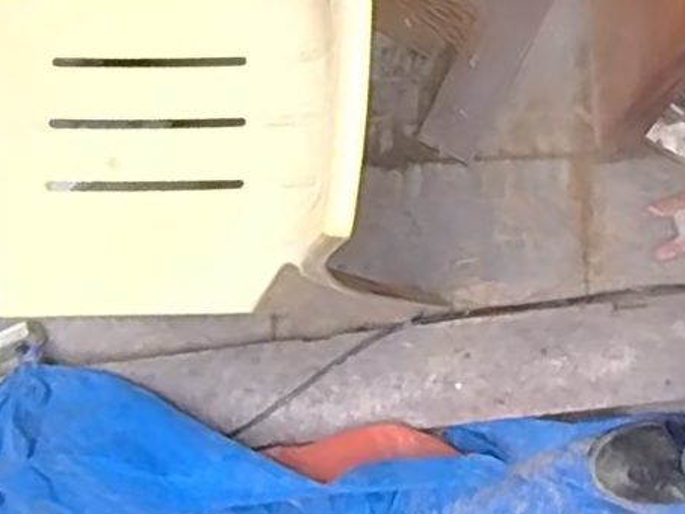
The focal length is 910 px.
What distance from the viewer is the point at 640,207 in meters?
1.242

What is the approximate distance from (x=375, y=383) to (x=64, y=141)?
532mm

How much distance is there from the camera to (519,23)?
130.3cm

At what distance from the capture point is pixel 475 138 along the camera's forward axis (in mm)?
1299

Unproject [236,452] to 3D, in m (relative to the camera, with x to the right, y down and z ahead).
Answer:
(-0.124, 0.237, 1.179)

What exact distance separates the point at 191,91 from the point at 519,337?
0.556m

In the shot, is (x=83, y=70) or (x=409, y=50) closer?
(x=83, y=70)

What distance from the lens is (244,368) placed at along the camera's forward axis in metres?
1.284

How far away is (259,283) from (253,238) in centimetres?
4.7

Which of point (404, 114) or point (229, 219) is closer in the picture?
point (229, 219)

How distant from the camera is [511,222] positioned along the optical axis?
1286 mm

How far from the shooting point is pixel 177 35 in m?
0.952

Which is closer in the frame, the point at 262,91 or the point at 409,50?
the point at 262,91

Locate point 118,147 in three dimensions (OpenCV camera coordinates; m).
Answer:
(-0.223, -0.114, 0.953)

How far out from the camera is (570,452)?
48.77 inches

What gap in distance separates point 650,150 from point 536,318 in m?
0.294

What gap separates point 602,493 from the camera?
4.033 ft

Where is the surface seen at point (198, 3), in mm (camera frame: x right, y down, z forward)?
(-146, -263, 945)

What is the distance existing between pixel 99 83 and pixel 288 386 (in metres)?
0.507

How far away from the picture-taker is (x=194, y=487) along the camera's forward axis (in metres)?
1.183

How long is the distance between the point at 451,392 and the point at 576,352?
0.584 ft
